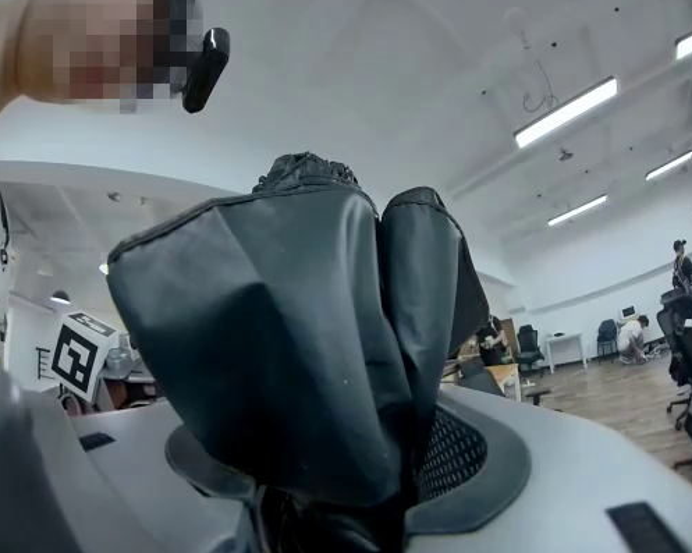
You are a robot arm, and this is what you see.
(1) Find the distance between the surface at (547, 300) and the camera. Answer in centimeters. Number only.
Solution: 373
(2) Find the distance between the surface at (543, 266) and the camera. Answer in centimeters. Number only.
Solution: 386
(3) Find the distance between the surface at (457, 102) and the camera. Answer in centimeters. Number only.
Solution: 185
